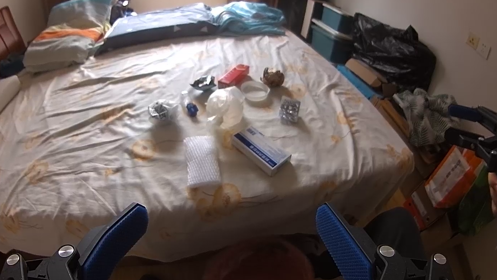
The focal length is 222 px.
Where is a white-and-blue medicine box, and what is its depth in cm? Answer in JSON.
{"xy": [261, 149], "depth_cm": 49.0}
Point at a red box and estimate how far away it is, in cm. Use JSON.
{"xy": [234, 75], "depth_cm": 70.6}
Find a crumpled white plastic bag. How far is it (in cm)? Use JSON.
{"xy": [225, 107], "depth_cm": 51.4}
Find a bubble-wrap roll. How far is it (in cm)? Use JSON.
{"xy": [202, 161], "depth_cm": 47.1}
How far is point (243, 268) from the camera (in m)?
0.576
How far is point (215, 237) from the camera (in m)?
0.499
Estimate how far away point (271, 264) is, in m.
0.582
